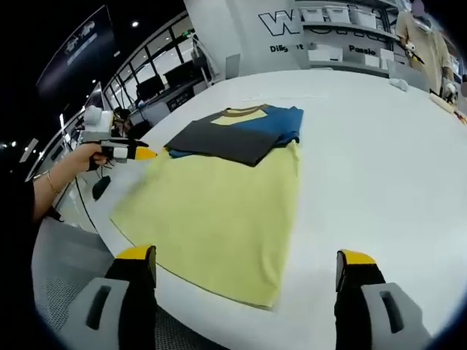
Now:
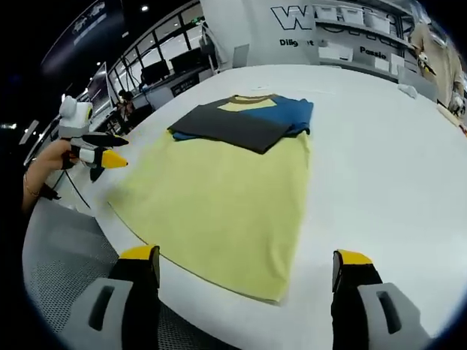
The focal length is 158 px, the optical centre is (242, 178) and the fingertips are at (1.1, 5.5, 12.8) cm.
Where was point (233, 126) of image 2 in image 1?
[225, 140]
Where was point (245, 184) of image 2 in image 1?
[237, 197]
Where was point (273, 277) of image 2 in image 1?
[265, 284]
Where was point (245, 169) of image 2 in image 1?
[237, 182]
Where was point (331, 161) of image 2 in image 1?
[321, 167]
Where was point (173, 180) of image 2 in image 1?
[170, 196]
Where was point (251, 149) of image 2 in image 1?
[243, 163]
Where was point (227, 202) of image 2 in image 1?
[221, 215]
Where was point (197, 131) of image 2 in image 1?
[192, 148]
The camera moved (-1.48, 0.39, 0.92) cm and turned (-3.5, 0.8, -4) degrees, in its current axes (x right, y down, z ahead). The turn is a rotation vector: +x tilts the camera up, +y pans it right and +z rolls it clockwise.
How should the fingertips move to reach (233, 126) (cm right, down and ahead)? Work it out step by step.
In image 1: (225, 140)
Lens distortion: small
Corrected for the turn = (225, 140) rotated by (3.5, -0.8, 4) degrees = (226, 128)
Disparity in x = 226 - 233 = -7 px, too small to triangulate
Estimated depth ~ 30.2 cm
Right of the camera ~ -1.9 cm
Down from the camera ~ -10.3 cm
Offset = (right, down, depth) - fingertips = (-1.9, -10.3, 30.2) - (1.1, 5.5, 12.8) = (-3.0, -15.8, 17.4) cm
Would closing now pinch that exact spot? no
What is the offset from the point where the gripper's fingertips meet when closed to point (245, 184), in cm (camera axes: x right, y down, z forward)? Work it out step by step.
In image 1: (237, 197)
Lens distortion: small
Corrected for the turn = (237, 197) rotated by (3.5, -0.8, 4) degrees = (234, 187)
Disparity in x = 234 - 245 = -11 px
Pixels from centre = 234 - 242 = -8 px
Depth = (focal length * move right - pixels from centre * move ahead) / disparity = (158 * (-1.48) - (-8) * 0.92) / (-11) = (-233.84 - (-7.36)) / (-11) = -226.48 / (-11) = 20.6 cm
Right of the camera = (x - centre x) * depth / focal length = (245 - 242) * 20.6 / 158 = 0.4 cm
Down from the camera = (y - centre y) * depth / focal length = (184 - 178) * 20.6 / 158 = 0.8 cm
Offset = (right, down, depth) - fingertips = (0.4, 0.8, 20.6) - (1.1, 5.5, 12.8) = (-0.7, -4.7, 7.8) cm
Would closing now pinch that exact spot? no
